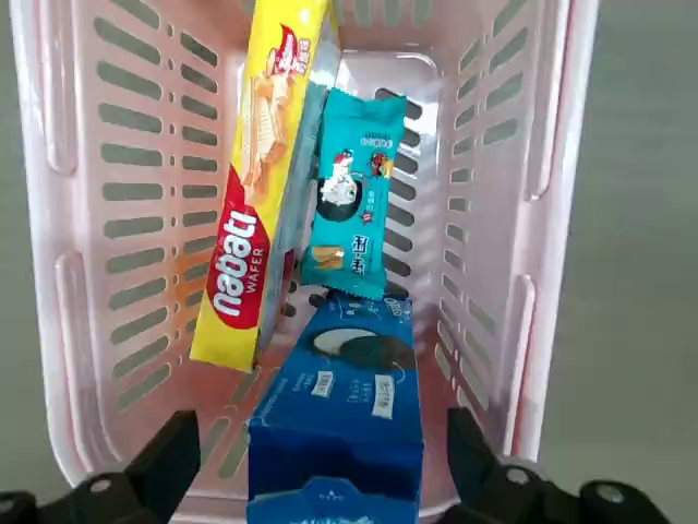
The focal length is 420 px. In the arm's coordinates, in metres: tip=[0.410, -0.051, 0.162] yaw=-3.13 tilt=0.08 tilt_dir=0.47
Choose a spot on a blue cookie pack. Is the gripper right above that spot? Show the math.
Blue cookie pack: at (338, 420)
Where the gripper would land: (327, 411)
Offset right in the image ≈ 0.006 m
Offset up in the image ≈ 0.004 m
Image right, in the arm's axes = (cos(yaw), sin(yaw)) = (cos(-3.13), sin(-3.13)) = (-1.000, -0.012)
Image up, in the arm's axes = (-sin(yaw), cos(yaw)) = (0.012, -1.000)
Move = offset right × image right + offset up × image up = 0.006 × (-1.000, -0.012) + 0.004 × (0.012, -1.000) = (-0.006, -0.004) m
Goal = tip + move = (0.410, -0.051) + (-0.006, -0.004) = (0.404, -0.055) m
Length of the move = √((-0.006)² + (-0.004)²) = 0.007 m
Lined up (within 0.02 m)? 0.007 < 0.02, so yes
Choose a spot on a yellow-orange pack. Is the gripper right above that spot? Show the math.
Yellow-orange pack: at (256, 207)
Where the gripper would land: (327, 411)
Offset right in the image ≈ -0.041 m
Offset up in the image ≈ 0.073 m
Image right, in the arm's axes = (cos(yaw), sin(yaw)) = (cos(-3.13), sin(-3.13)) = (-1.000, -0.012)
Image up, in the arm's axes = (-sin(yaw), cos(yaw)) = (0.012, -1.000)
Move = offset right × image right + offset up × image up = -0.041 × (-1.000, -0.012) + 0.073 × (0.012, -1.000) = (0.042, -0.073) m
Goal = tip + move = (0.410, -0.051) + (0.042, -0.073) = (0.452, -0.124) m
Length of the move = √(0.042² + (-0.073)²) = 0.084 m
Lined up (within 0.02 m)? 0.084 ≥ 0.02, so no
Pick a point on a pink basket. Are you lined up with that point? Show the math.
Pink basket: at (49, 218)
Where the gripper would land: (327, 411)
Offset right in the image ≈ -0.107 m
Offset up in the image ≈ 0.071 m
Image right, in the arm's axes = (cos(yaw), sin(yaw)) = (cos(-3.13), sin(-3.13)) = (-1.000, -0.012)
Image up, in the arm's axes = (-sin(yaw), cos(yaw)) = (0.012, -1.000)
Move = offset right × image right + offset up × image up = -0.107 × (-1.000, -0.012) + 0.071 × (0.012, -1.000) = (0.108, -0.070) m
Goal = tip + move = (0.410, -0.051) + (0.108, -0.070) = (0.518, -0.121) m
Length of the move = √(0.108² + (-0.070)²) = 0.129 m
Lined up (within 0.02 m)? 0.129 ≥ 0.02, so no
